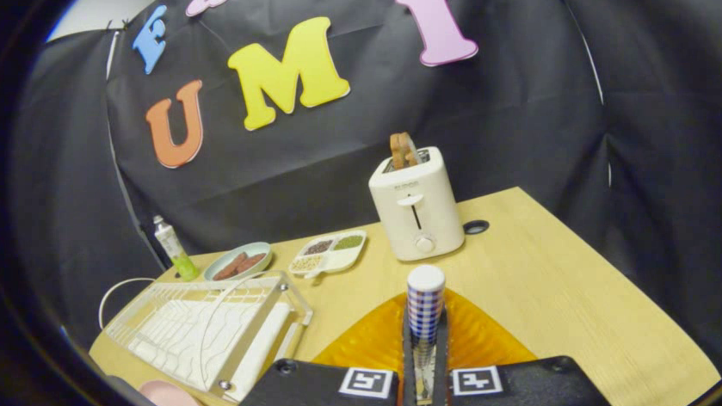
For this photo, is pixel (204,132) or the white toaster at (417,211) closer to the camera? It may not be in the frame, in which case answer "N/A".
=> The white toaster at (417,211).
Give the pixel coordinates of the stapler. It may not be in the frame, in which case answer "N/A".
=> N/A
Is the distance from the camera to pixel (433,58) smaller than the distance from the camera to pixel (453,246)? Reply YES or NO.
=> NO.
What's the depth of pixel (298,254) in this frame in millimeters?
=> 623 mm.
